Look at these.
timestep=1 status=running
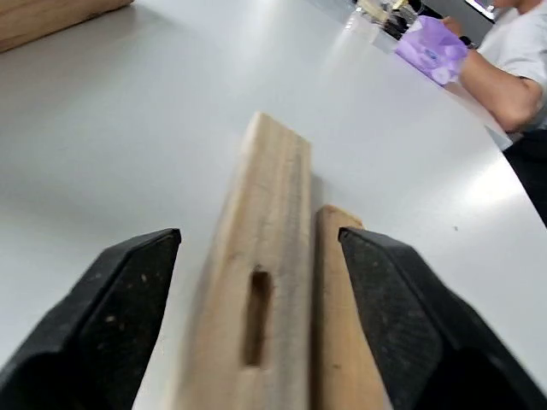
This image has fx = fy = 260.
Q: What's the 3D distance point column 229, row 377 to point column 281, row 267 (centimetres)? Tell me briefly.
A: Best guess: 4.4 cm.
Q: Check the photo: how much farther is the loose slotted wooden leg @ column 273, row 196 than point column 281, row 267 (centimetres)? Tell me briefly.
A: Estimated 2.1 cm.
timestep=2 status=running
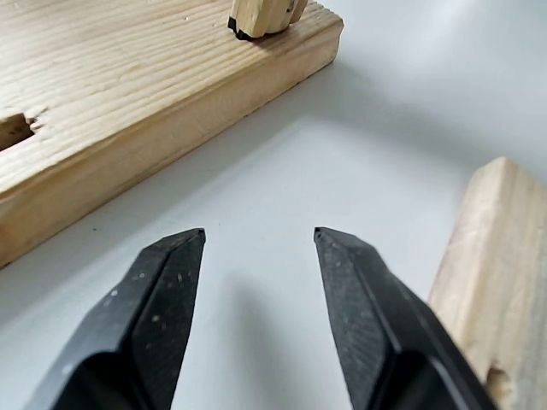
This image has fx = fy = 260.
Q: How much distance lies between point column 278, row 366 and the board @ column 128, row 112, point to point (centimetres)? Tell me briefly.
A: About 11.4 cm apart.
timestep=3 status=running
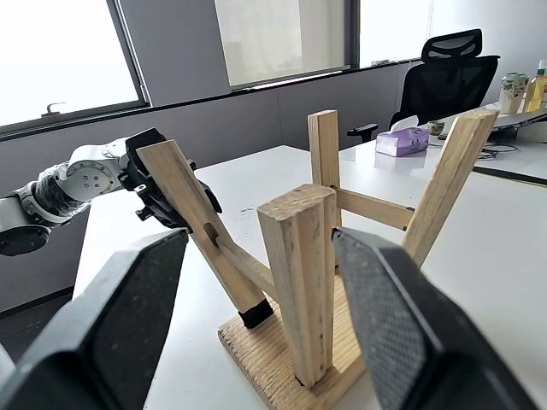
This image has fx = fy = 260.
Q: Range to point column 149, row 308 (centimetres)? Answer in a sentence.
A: I'd say 7.4 cm.
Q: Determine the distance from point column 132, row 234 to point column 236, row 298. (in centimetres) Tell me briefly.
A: Close to 42.2 cm.
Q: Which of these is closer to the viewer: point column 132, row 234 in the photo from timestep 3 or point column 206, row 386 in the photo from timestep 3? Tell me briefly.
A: Point column 206, row 386 in the photo from timestep 3.
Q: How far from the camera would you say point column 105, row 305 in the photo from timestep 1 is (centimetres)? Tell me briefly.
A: Looks like 5.7 cm.
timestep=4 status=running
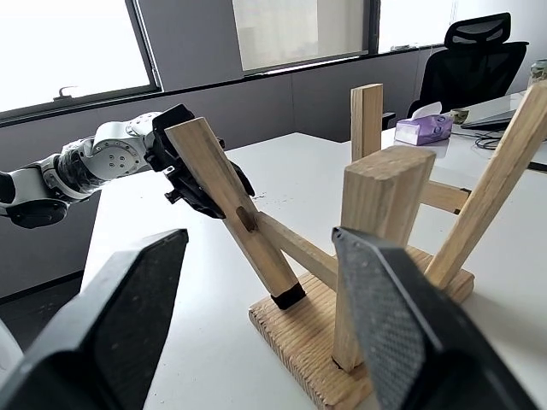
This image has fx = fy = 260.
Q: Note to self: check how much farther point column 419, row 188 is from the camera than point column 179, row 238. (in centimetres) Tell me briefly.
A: By about 3.3 cm.
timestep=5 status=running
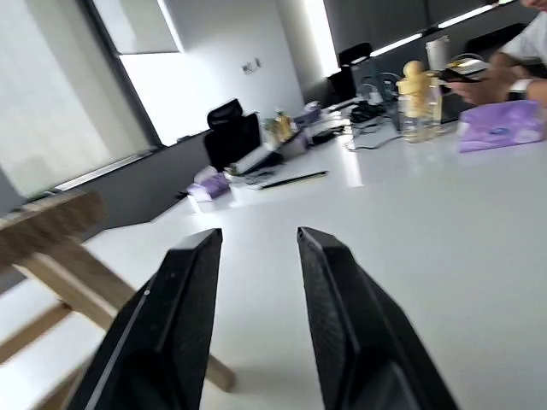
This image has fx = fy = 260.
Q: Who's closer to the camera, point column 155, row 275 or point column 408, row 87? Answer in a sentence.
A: That would be point column 155, row 275.
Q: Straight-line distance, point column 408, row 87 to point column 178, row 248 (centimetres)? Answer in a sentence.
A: It comes to 69.5 cm.
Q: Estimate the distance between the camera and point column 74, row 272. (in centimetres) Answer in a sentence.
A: It's 16.0 cm away.
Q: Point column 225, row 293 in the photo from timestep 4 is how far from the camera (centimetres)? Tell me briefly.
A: 35.7 cm, roughly.
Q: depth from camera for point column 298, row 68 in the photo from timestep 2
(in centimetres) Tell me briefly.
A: 16.1 cm, roughly.
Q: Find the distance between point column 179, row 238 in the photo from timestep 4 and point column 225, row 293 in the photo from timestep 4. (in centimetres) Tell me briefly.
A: Approximately 27.8 cm.
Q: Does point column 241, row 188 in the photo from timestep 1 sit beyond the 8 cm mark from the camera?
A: yes
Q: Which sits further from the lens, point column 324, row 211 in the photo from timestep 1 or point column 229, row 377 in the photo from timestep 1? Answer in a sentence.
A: It's point column 324, row 211 in the photo from timestep 1.
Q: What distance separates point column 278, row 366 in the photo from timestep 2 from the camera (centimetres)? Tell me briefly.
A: Somewhere near 9.1 cm.
